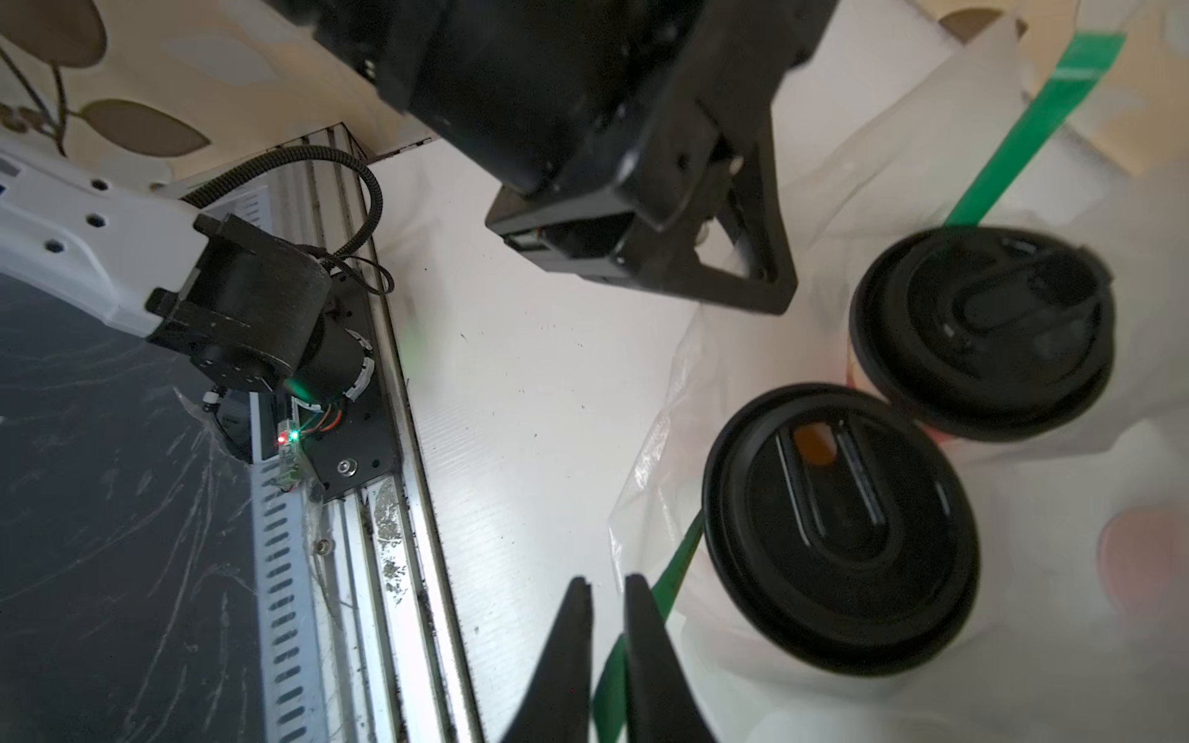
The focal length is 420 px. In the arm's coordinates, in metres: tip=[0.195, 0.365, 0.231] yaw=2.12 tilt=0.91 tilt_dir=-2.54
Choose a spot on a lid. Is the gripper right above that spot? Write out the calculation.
Lid: pixel (840, 522)
Where the gripper would land: (624, 585)
Error right in the image ≈ 0.076 m
Error up in the image ≈ 0.020 m
Image right, in the arm's axes = (cos(yaw), sin(yaw)) = (cos(2.12), sin(2.12)) = (-0.522, 0.853)
Image up, in the arm's axes = (-sin(yaw), cos(yaw)) = (-0.853, -0.522)
Move = error right × image right + error up × image up = 0.076 × (-0.522, 0.853) + 0.020 × (-0.853, -0.522) = (-0.057, 0.054) m
New position = tip + move = (0.195, 0.365) + (-0.057, 0.054) = (0.138, 0.419) m
Length of the move = √((-0.057)² + 0.054²) = 0.079 m
Lined up (within 0.02 m)? 0.079 ≥ 0.02, so no
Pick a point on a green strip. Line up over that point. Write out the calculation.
Green strip: pixel (1092, 52)
Where the gripper would land: (624, 585)
Error right in the image ≈ 0.164 m
Error up in the image ≈ 0.154 m
Image right, in the arm's axes = (cos(yaw), sin(yaw)) = (cos(2.12), sin(2.12)) = (-0.522, 0.853)
Image up, in the arm's axes = (-sin(yaw), cos(yaw)) = (-0.853, -0.522)
Move = error right × image right + error up × image up = 0.164 × (-0.522, 0.853) + 0.154 × (-0.853, -0.522) = (-0.217, 0.060) m
New position = tip + move = (0.195, 0.365) + (-0.217, 0.060) = (-0.022, 0.425) m
Length of the move = √((-0.217)² + 0.060²) = 0.225 m
Lined up before moving (within 0.02 m)? 0.225 ≥ 0.02, so no
